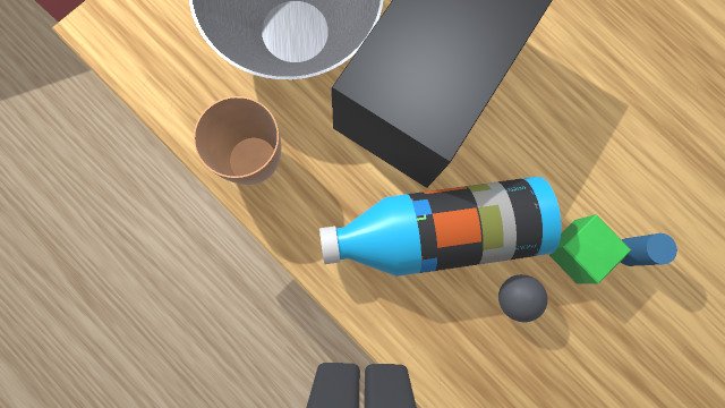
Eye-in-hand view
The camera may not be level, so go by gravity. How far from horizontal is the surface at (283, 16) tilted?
0 deg.
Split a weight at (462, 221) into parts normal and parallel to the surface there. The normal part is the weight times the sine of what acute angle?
88 deg.
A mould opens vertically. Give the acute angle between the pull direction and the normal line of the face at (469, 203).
27 deg.
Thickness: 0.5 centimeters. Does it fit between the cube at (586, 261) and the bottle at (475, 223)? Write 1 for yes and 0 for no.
1
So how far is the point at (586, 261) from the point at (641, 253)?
4.9 centimeters.
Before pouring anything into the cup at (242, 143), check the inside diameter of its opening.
6.1 centimeters.
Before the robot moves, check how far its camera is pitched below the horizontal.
81 deg.
